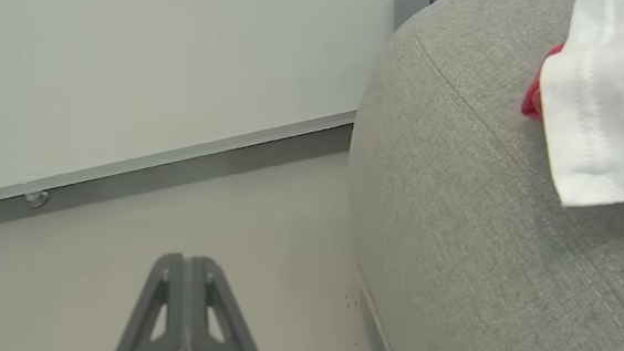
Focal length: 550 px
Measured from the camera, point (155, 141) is 27.2 inches away.
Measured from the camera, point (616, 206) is 9.5 inches away.
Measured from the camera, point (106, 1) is 22.5 inches away.
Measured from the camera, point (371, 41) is 26.9 inches away.
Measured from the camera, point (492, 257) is 10.6 inches away.
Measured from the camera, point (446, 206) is 12.0 inches away.
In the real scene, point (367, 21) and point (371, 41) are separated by 1.0 inches, point to point.
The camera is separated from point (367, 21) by 26.2 inches.
